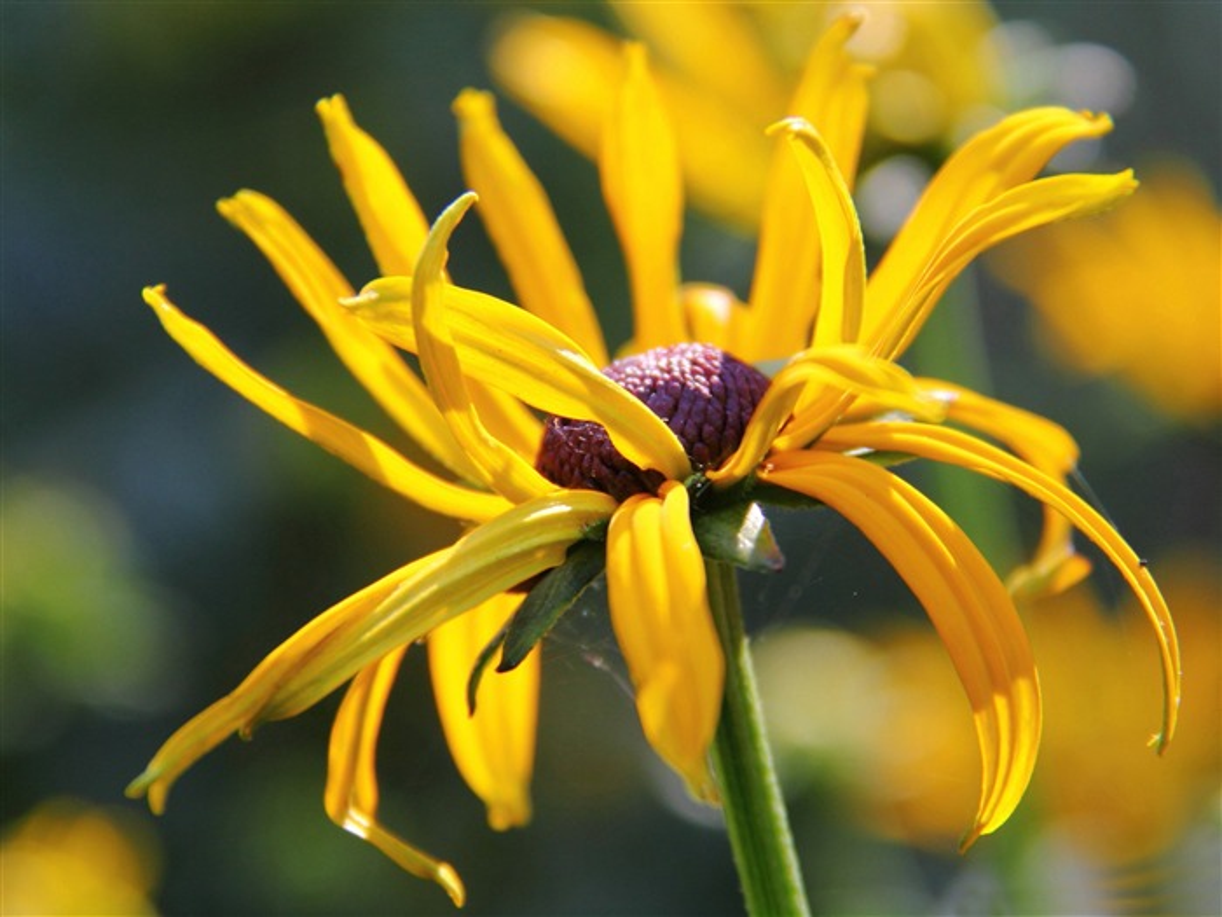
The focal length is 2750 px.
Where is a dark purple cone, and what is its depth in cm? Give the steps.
Position in the image: (676, 399)
Edges: (540, 472), (758, 371)
Apparent size = √((758 − 540)² + (472 − 371)²) = 240 px
Physical size ≈ 1.9 cm
Distance from the camera = focal length × physical size ÷ apparent size = 2750 × 1.9 ÷ 240 = 21.8 cm
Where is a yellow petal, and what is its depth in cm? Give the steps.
Position in the image: (383, 624)
Edges: (128, 788), (606, 495)
Apparent size = √((606 − 128)² + (788 − 495)²) = 561 px
Physical size ≈ 3.8 cm
Distance from the camera = focal length × physical size ÷ apparent size = 2750 × 3.8 ÷ 561 = 18.6 cm
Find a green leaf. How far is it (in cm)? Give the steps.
Position in the image: (550, 601)
Edges: (496, 669), (599, 544)
Apparent size = √((599 − 496)² + (669 − 544)²) = 162 px
Physical size ≈ 1.1 cm
Distance from the camera = focal length × physical size ÷ apparent size = 2750 × 1.1 ÷ 162 = 18.7 cm
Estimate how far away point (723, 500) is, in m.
0.200
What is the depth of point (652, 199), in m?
0.238
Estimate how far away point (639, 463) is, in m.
0.202
